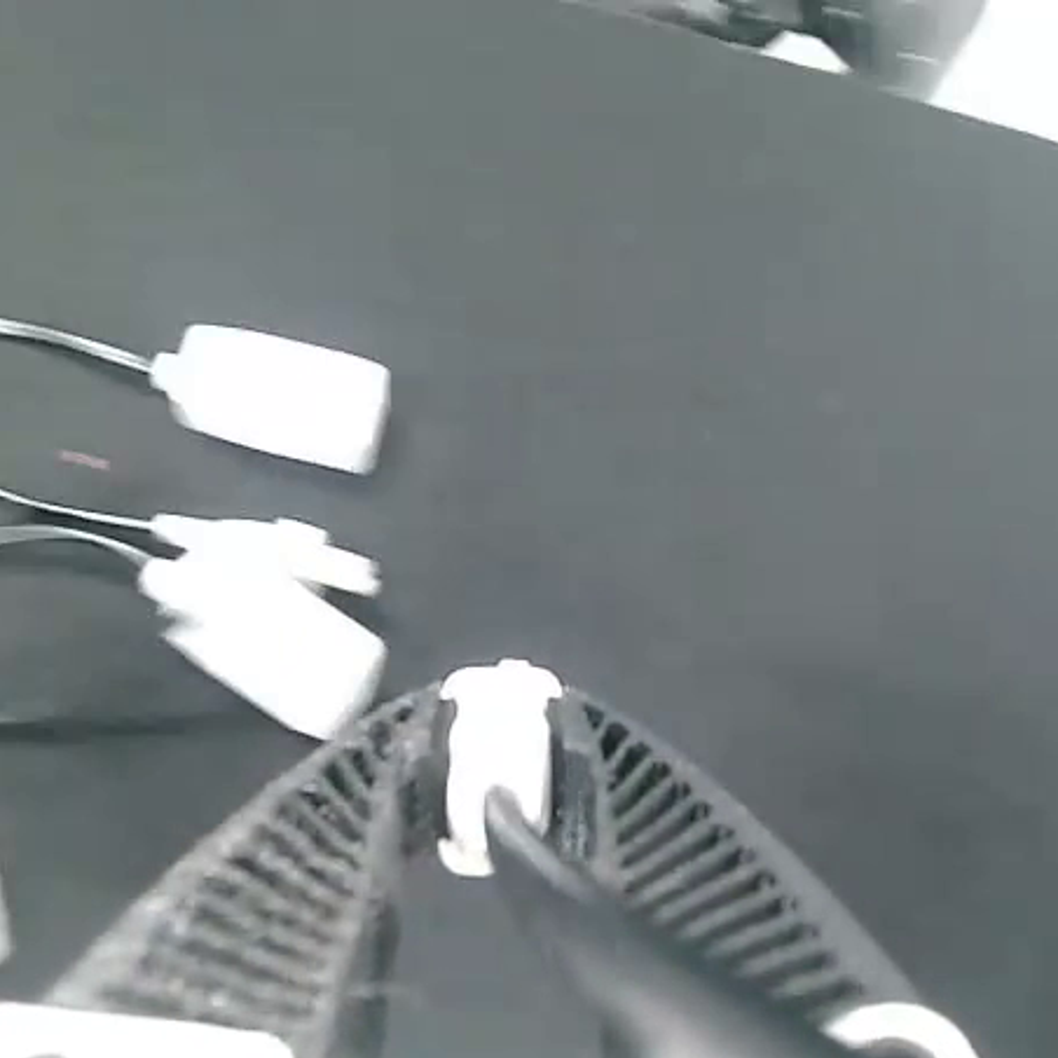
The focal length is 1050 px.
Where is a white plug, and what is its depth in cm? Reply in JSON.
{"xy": [263, 392], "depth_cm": 30.1}
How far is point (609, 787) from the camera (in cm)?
11.1
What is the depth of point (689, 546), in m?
0.322
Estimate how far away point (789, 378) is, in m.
0.351
